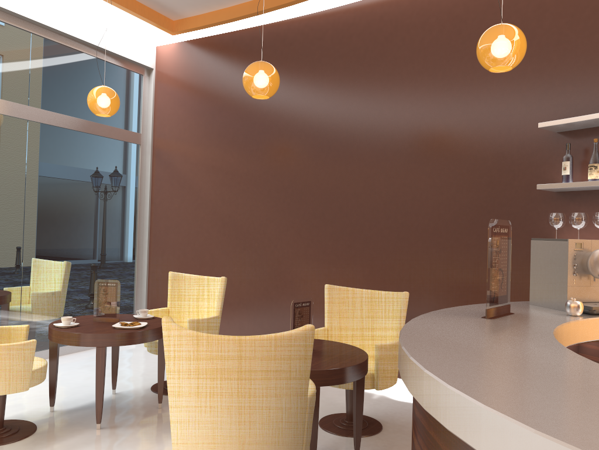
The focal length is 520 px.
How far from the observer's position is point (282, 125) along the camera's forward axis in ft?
18.9

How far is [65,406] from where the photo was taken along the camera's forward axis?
4117 mm

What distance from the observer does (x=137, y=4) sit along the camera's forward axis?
5.89m

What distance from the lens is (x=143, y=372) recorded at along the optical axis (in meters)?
5.15

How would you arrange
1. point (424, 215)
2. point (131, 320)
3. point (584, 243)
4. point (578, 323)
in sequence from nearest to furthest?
1. point (578, 323)
2. point (584, 243)
3. point (131, 320)
4. point (424, 215)

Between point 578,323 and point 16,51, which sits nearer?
point 578,323

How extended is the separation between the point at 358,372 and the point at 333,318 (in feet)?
3.92

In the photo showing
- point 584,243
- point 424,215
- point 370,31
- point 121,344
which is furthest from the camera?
point 370,31

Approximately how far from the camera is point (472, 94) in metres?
4.44

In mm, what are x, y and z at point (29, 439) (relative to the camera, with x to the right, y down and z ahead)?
(-1804, 1428, 3466)

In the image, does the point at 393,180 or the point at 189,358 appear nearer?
the point at 189,358

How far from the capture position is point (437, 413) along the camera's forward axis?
120 cm

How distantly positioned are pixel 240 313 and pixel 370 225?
6.34 feet

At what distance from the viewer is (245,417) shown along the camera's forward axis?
2.22m

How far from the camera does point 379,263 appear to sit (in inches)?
198

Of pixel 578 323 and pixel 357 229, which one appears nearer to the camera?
pixel 578 323

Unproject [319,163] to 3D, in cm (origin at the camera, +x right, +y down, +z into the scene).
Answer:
(21, -65, 549)

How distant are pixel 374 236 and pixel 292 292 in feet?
3.81

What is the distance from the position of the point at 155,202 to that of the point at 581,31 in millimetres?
5012

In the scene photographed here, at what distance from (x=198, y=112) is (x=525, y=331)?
5.27 metres

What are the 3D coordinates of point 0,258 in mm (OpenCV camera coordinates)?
(-2934, 331, 5097)

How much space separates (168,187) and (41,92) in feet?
5.90

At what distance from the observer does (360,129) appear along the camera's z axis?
5.21m
